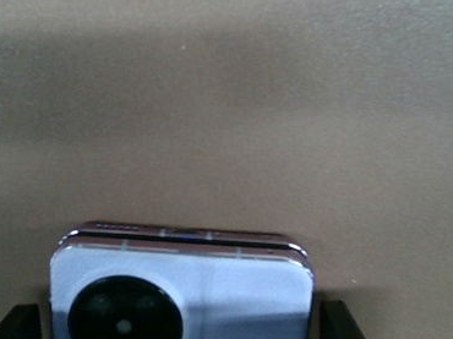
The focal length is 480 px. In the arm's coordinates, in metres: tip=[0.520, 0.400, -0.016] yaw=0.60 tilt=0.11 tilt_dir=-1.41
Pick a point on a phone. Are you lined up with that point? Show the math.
Phone: at (183, 338)
Going straight down, the gripper lands at: (181, 310)
Error right in the picture ~ 0.004 m
Error up in the picture ~ 0.013 m (measured in the arm's xy plane; from this camera angle, the point appears below the landing spot)
Picture right, in the arm's axes = (cos(yaw), sin(yaw)) = (cos(0.60), sin(0.60)) = (0.825, 0.565)
Picture up, in the arm's axes = (-sin(yaw), cos(yaw)) = (-0.565, 0.825)
Move = error right * picture right + error up * picture up = 0.004 * (0.825, 0.565) + 0.013 * (-0.565, 0.825) = (-0.004, 0.013) m
Goal = tip + move = (0.520, 0.400) + (-0.004, 0.013) = (0.516, 0.413) m
Length of the move = sqrt((-0.004)**2 + 0.013**2) = 0.014 m
Lined up (within 0.02 m)? 0.014 < 0.02, so yes
